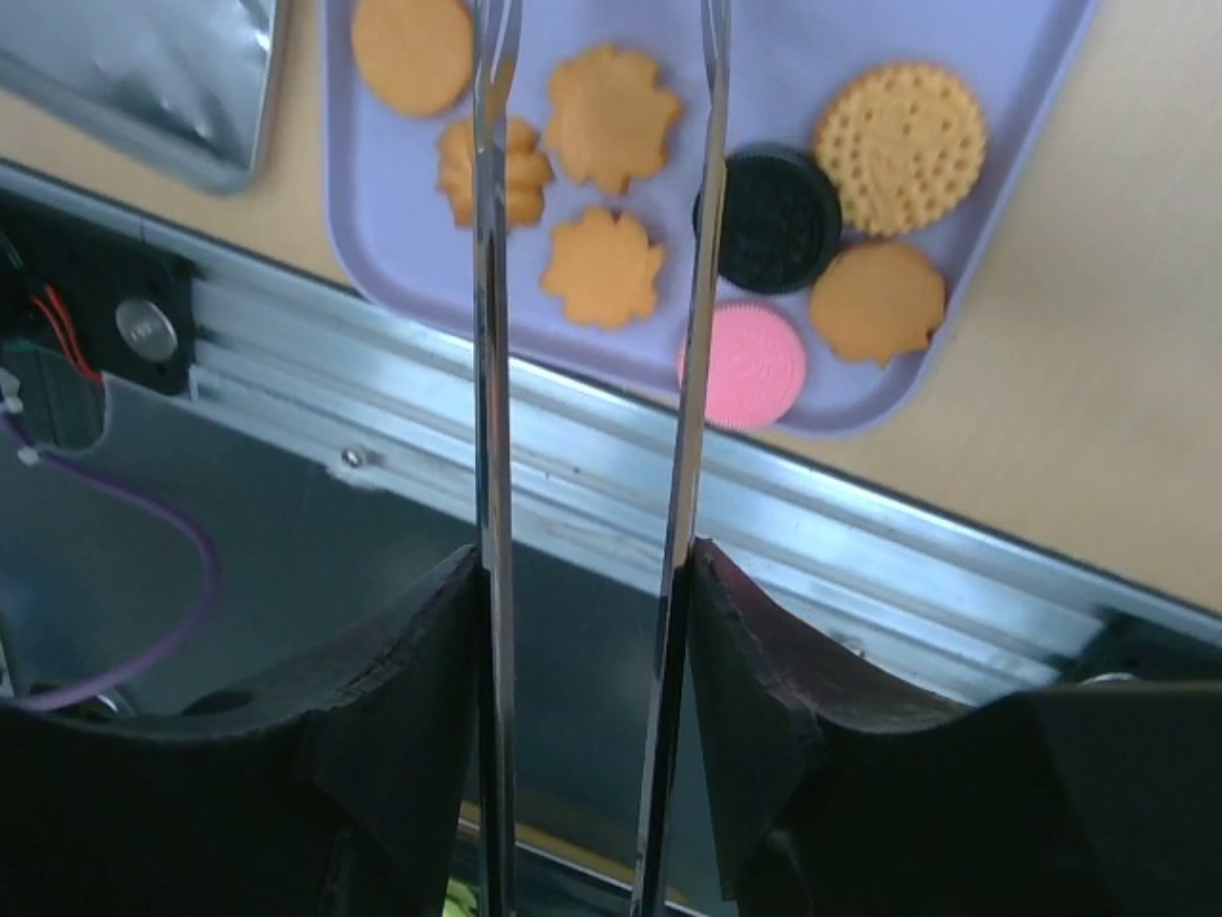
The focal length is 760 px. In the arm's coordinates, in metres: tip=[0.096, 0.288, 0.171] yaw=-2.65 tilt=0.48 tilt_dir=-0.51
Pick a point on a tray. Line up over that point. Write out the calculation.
Tray: at (799, 48)
Spot straight below the gripper: (703, 350)
Error right in the image ≈ 0.025 m
Error up in the image ≈ 0.092 m
Image right, in the arm's axes = (cos(yaw), sin(yaw)) = (cos(-2.65), sin(-2.65)) = (-0.882, -0.472)
Image up, in the arm's axes = (-sin(yaw), cos(yaw)) = (0.472, -0.882)
Move = error right × image right + error up × image up = 0.025 × (-0.882, -0.472) + 0.092 × (0.472, -0.882) = (0.021, -0.093) m
Target = tip + move = (0.096, 0.288) + (0.021, -0.093) = (0.117, 0.195) m
Distance to move = √(0.021² + (-0.093)²) = 0.095 m
Lined up before moving (within 0.02 m)? 0.095 ≥ 0.02, so no
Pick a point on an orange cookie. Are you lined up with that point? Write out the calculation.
Orange cookie: at (613, 115)
Spot straight below the gripper: (703, 350)
Error right in the image ≈ -0.029 m
Error up in the image ≈ 0.075 m
Image right, in the arm's axes = (cos(yaw), sin(yaw)) = (cos(-2.65), sin(-2.65)) = (-0.882, -0.472)
Image up, in the arm's axes = (-sin(yaw), cos(yaw)) = (0.472, -0.882)
Move = error right × image right + error up × image up = -0.029 × (-0.882, -0.472) + 0.075 × (0.472, -0.882) = (0.061, -0.052) m
Target = tip + move = (0.096, 0.288) + (0.061, -0.052) = (0.157, 0.236) m
Distance to move = √(0.061² + (-0.052)²) = 0.080 m
Lined up (within 0.02 m)? 0.080 ≥ 0.02, so no
